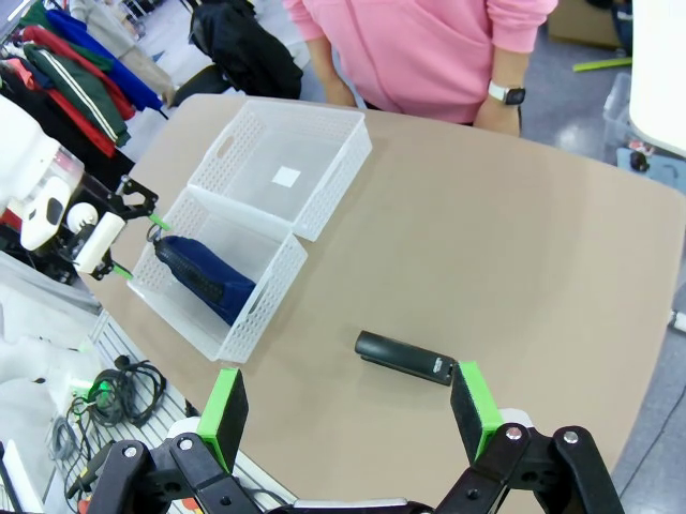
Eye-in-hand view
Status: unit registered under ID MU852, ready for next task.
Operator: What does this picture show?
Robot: A robot gripper with green-lined fingers reaches over a tan table holding a white plastic container and a black handheld object, while a person in a pink top stands at the far side.
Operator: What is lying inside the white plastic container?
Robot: A dark blue, pouch-like item
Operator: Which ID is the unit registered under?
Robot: MU852
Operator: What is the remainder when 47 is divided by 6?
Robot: 5
Operator: Can you tell me which is farther away, the stapler near <405, 358> or the point at <605, 114>?
Robot: the point at <605, 114>
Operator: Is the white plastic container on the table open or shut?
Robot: Open
Operator: From the point at <605, 114>, how far is the point at <635, 167>?
Robot: 2.1 ft
Operator: The point at <47, 375> to the stapler near <405, 358>, how far?
Robot: 2.8 ft
